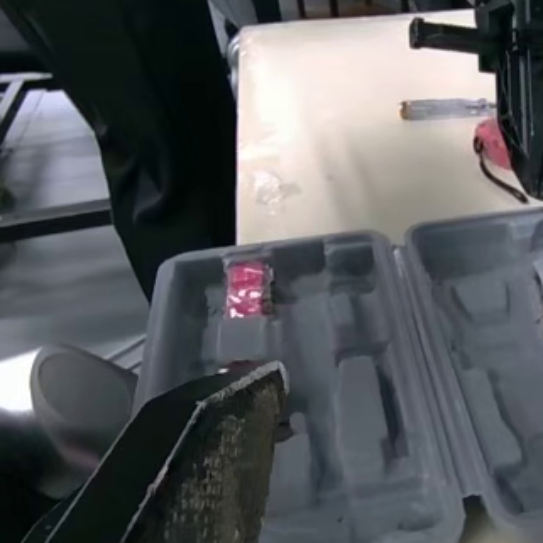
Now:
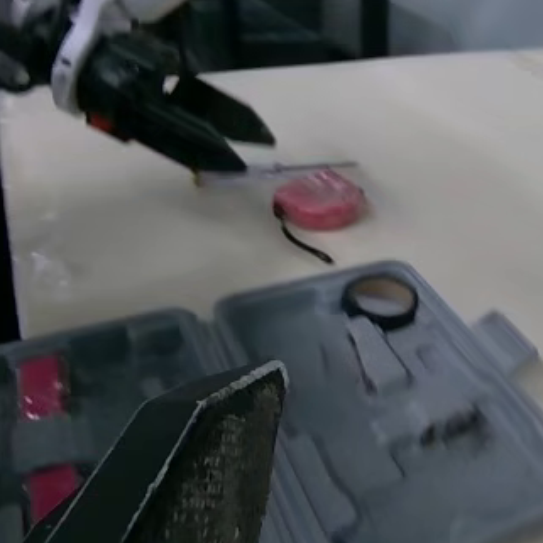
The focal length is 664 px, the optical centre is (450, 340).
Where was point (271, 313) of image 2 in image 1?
[460, 246]
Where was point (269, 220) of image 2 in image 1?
[470, 155]
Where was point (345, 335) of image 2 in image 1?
[532, 274]
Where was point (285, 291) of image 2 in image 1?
[476, 225]
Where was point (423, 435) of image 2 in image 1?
out of view
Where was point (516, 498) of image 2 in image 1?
out of view
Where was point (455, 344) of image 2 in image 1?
out of view
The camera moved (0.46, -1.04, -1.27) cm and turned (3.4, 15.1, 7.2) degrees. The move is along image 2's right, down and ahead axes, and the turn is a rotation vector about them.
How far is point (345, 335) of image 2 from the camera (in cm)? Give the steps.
In image 1: (532, 274)
Lens distortion: small
With the camera's turn undone = (532, 274) rotated by (-3.4, -15.1, -7.2) degrees = (350, 315)
Parallax in y = 315 - 335 = -20 px
Pixels from centre = 315 - 340 = -25 px
Depth = (focal length * move down - pixels from centre * move ahead) / parallax = (664 * (-1.04) - (-25) * (-1.27)) / (-20) = (-690.56 - 31.75) / (-20) = -722.31 / (-20) = 36.1 cm
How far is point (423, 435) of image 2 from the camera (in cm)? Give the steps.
In image 1: out of view, so can't triangulate
Depth by eye ≈ 30.3 cm
